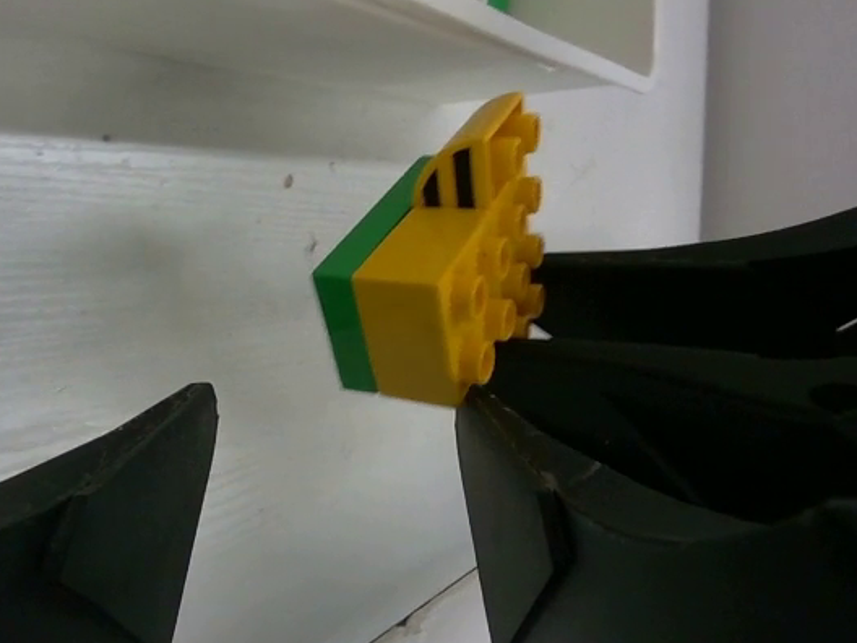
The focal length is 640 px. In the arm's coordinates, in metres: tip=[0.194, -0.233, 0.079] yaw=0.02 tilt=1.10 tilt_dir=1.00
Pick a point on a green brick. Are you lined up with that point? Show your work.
Green brick: pixel (335, 288)
Where the gripper would land if it went straight down: (343, 398)
Error right in the picture ~ -0.013 m
Error up in the picture ~ 0.025 m
Picture right, in the arm's axes = (cos(yaw), sin(yaw)) = (cos(0.02), sin(0.02)) = (1.000, 0.020)
Picture up, in the arm's axes = (-sin(yaw), cos(yaw)) = (-0.020, 1.000)
Move = error right * picture right + error up * picture up = -0.013 * (1.000, 0.020) + 0.025 * (-0.020, 1.000) = (-0.013, 0.025) m
Goal = tip + move = (0.194, -0.233) + (-0.013, 0.025) = (0.181, -0.208) m
Length of the move = sqrt((-0.013)**2 + 0.025**2) = 0.028 m
Lined up (within 0.02 m)? 0.028 >= 0.02, so no
